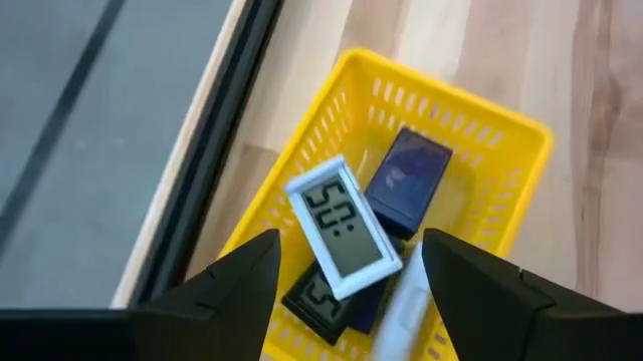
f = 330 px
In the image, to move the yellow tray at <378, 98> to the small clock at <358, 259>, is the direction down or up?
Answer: Down.
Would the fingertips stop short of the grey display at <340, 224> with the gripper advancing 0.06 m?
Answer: No.
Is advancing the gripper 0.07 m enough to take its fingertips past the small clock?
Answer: Yes.
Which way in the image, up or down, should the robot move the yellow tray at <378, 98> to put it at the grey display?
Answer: Down.
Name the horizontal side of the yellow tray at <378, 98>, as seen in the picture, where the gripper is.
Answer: Left.
